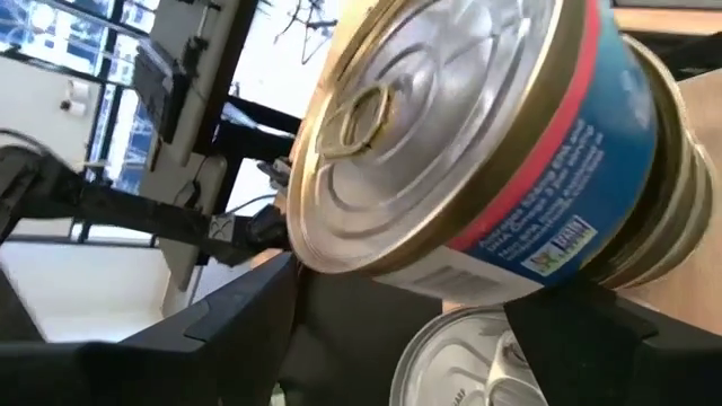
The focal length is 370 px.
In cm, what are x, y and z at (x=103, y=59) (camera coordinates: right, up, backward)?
(-175.0, 96.6, -241.5)

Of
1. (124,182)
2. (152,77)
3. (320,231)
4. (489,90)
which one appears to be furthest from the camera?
(124,182)

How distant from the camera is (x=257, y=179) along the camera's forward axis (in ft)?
2.578

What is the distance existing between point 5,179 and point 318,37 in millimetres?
2124

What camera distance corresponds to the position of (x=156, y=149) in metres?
1.134

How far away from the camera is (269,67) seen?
245.8 centimetres

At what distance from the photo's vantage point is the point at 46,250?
273.4 cm

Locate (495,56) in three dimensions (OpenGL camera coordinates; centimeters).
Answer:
(2.2, 2.6, -6.3)

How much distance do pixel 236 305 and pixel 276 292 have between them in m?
0.016

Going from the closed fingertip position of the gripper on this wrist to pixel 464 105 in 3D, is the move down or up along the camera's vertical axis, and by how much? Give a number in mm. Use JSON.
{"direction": "up", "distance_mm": 36}

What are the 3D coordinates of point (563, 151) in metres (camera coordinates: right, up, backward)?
(0.033, 0.009, -0.062)

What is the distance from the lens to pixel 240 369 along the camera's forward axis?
0.069 metres

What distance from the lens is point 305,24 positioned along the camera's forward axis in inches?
92.80

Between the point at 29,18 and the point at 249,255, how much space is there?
107.90 inches

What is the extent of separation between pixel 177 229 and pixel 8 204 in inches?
6.56

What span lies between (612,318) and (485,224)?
2.8 cm

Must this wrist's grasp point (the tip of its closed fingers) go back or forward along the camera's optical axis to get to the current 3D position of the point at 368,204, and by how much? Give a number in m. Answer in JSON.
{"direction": "back", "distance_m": 0.030}

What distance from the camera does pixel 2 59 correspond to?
2081 mm

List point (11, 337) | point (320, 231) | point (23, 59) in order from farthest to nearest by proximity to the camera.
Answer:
point (23, 59), point (11, 337), point (320, 231)

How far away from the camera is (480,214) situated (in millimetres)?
64

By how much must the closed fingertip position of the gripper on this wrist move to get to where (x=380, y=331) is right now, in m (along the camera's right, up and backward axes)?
(0.009, -0.153, -0.388)

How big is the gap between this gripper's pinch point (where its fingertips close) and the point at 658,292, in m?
0.156

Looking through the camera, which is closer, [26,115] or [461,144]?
[461,144]

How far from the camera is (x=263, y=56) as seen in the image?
2.460 m

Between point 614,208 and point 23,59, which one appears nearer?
point 614,208

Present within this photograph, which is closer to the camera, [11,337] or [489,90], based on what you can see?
[489,90]

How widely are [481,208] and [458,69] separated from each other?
2.7cm
